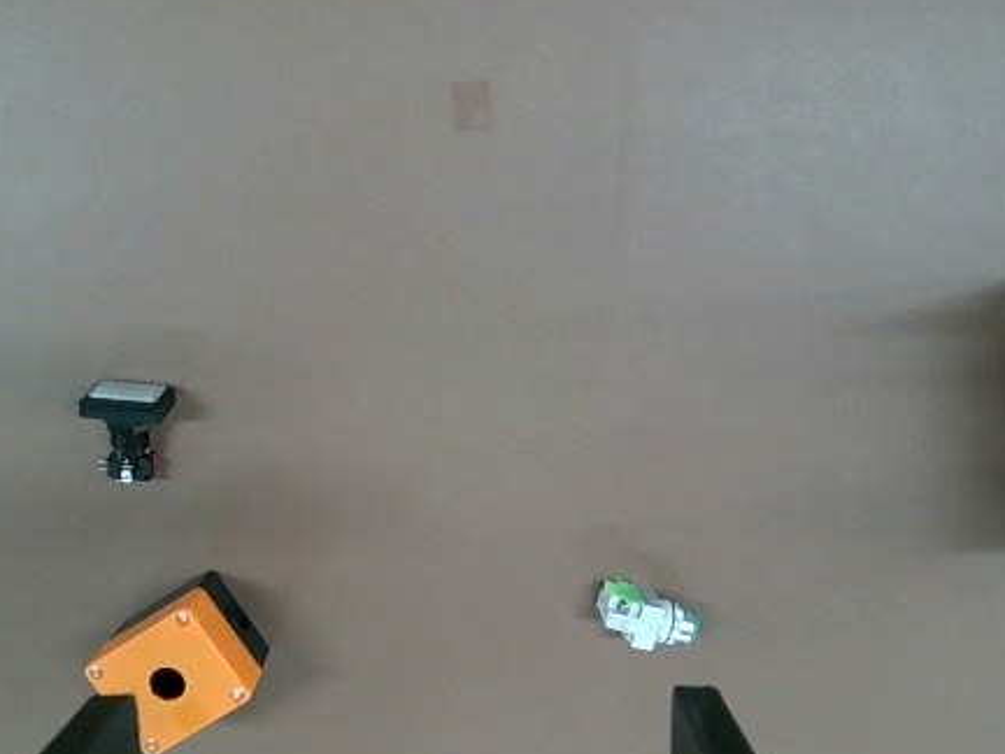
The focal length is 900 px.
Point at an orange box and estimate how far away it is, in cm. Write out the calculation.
Position in the image: (189, 657)
Endpoints: (144, 612), (217, 720)
Apparent span = sqrt((217 - 144)^2 + (720 - 612)^2) = 130 px
Physical span ≈ 7.9 cm
Depth = focal length * physical span / apparent span = 900 * 7.9 / 130 = 54.7 cm
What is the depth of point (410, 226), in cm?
56.3
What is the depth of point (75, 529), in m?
0.59
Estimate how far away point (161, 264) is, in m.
0.56
